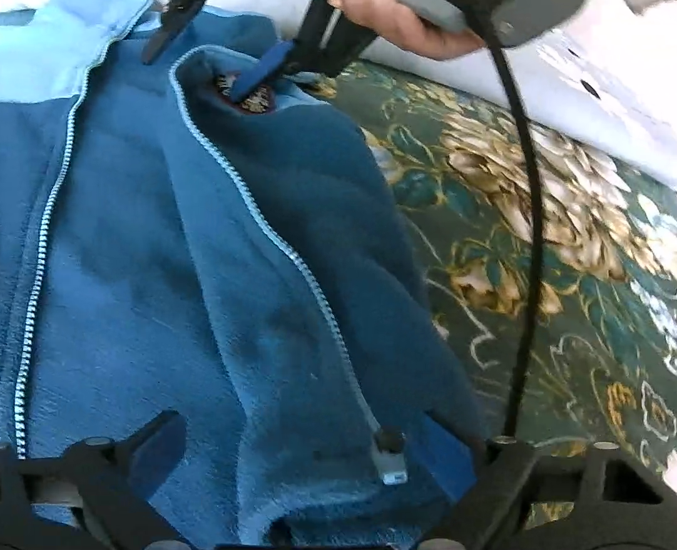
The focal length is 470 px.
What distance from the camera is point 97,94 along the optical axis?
0.295 m

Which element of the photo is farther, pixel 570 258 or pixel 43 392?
pixel 570 258

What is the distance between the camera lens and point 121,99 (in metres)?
0.301

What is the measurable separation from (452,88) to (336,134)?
307mm

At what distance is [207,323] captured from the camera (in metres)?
0.214

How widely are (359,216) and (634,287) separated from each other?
330 millimetres

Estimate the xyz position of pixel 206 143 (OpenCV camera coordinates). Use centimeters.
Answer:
(-6.7, -6.8, 22.6)

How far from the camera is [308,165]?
28.3 centimetres

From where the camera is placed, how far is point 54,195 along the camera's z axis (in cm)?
22.4

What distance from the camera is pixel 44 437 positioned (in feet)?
0.505

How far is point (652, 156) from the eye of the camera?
62.4 cm

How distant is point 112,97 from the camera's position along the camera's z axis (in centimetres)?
29.9

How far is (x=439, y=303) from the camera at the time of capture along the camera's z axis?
0.950ft

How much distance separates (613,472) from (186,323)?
184 mm

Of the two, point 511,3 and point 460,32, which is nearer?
point 511,3

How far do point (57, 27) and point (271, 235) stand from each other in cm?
30.2

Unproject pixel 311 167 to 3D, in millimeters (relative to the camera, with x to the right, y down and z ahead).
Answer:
(-16, -66, 283)

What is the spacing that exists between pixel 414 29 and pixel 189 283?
15.8 cm

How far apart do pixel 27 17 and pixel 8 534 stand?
0.536 m

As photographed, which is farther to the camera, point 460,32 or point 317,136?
point 317,136

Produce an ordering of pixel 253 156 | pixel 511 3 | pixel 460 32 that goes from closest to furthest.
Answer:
pixel 511 3
pixel 460 32
pixel 253 156

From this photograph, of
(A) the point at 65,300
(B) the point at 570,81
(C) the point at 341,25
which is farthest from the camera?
(B) the point at 570,81

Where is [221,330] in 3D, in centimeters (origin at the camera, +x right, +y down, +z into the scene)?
(-5.1, 2.4, 20.0)
